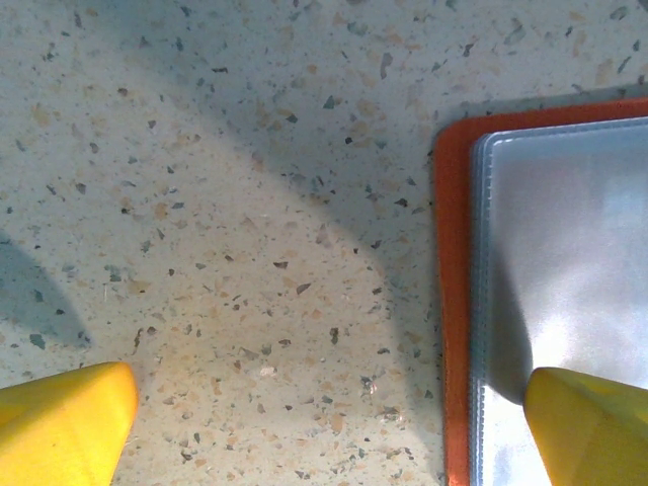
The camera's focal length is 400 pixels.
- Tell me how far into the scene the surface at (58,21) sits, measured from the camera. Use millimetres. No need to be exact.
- 80 millimetres
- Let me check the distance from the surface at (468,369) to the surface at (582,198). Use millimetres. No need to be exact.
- 47 millimetres
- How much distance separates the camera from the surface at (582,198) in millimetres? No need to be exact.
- 84 millimetres
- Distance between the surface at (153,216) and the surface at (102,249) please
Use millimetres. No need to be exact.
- 15 millimetres
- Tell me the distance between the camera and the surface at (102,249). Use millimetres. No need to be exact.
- 91 millimetres
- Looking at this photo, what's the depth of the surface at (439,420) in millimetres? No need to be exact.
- 102 millimetres
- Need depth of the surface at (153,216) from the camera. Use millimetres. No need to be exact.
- 89 millimetres
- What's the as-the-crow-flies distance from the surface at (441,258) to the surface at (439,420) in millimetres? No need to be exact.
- 44 millimetres
